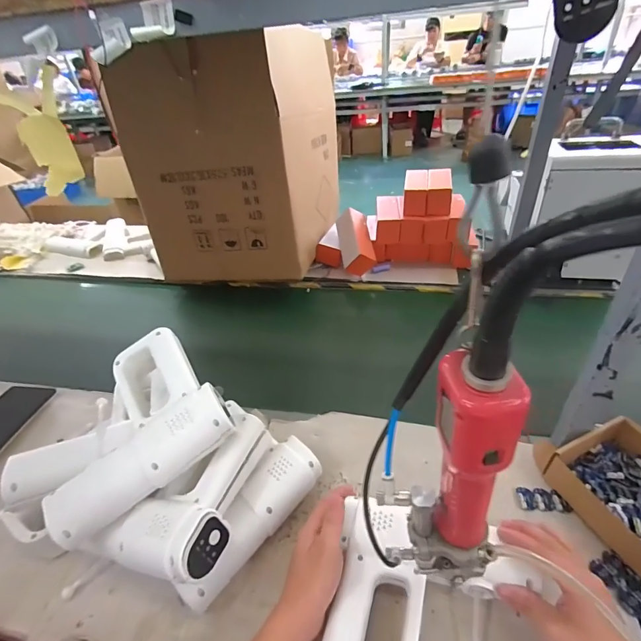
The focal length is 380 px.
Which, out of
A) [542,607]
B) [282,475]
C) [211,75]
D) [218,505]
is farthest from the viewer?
[211,75]

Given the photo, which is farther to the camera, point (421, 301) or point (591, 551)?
point (421, 301)

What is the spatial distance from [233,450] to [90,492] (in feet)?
0.509

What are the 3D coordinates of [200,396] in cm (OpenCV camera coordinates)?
(-14.0, 8.8, 44.7)

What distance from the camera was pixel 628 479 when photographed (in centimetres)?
47.5

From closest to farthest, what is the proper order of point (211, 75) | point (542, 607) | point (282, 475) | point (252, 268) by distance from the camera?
point (542, 607)
point (282, 475)
point (211, 75)
point (252, 268)

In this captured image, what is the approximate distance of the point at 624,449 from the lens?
1.731 ft

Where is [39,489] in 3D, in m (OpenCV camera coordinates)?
(-0.329, 0.198, 0.449)

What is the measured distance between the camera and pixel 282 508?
484 millimetres

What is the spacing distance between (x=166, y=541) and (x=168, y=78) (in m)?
0.773

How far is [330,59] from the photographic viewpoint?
1135 mm

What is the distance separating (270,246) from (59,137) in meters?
0.482

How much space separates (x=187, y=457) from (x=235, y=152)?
0.625 meters

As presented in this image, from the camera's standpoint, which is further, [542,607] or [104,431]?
[104,431]

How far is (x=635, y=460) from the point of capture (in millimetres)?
499

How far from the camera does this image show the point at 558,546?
375mm

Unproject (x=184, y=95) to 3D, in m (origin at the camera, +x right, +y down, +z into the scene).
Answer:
(-0.266, -0.441, 0.751)

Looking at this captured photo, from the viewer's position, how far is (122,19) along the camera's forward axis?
359 mm

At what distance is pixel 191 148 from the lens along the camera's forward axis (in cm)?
81.2

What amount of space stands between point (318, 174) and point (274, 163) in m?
0.235

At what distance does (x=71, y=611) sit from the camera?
1.456 ft

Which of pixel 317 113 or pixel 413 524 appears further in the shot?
pixel 317 113

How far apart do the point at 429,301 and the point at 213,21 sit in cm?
72.0
